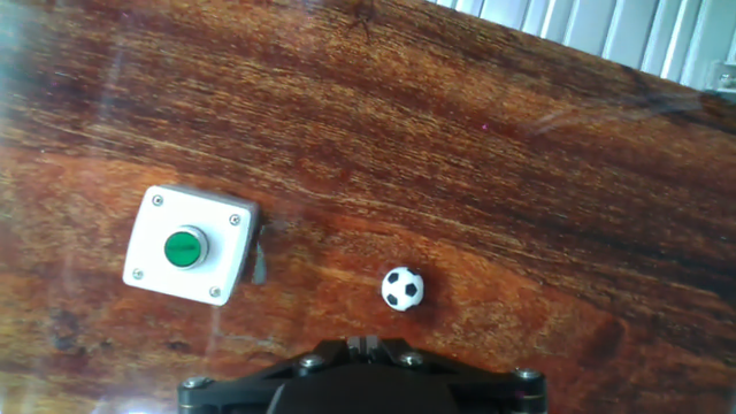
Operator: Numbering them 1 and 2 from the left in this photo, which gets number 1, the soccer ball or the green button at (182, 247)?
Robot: the green button
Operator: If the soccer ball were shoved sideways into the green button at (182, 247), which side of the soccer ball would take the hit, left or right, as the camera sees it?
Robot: left
